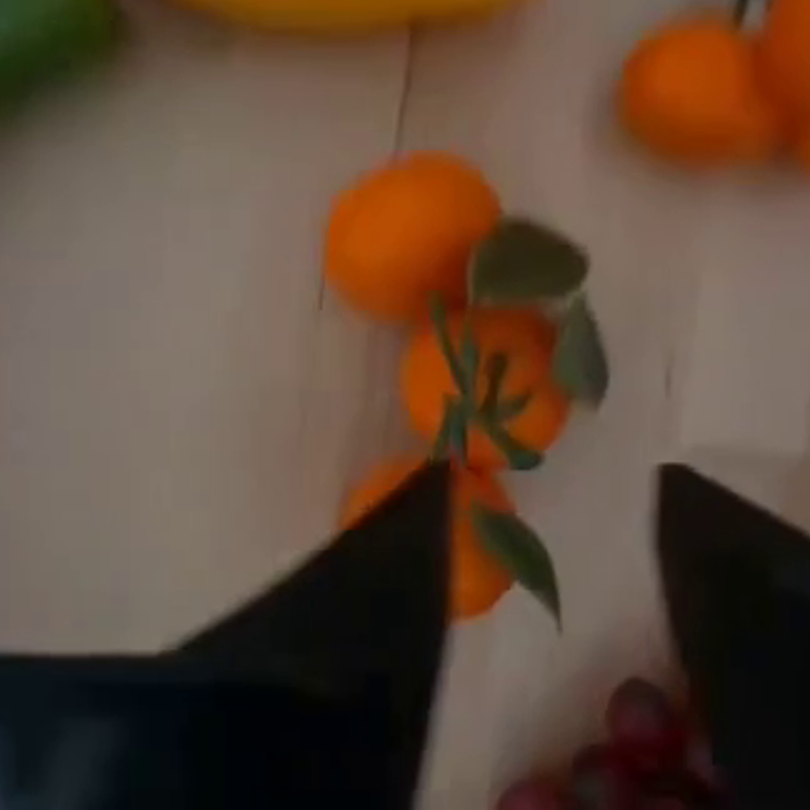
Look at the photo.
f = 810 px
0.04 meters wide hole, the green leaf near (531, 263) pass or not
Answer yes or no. yes
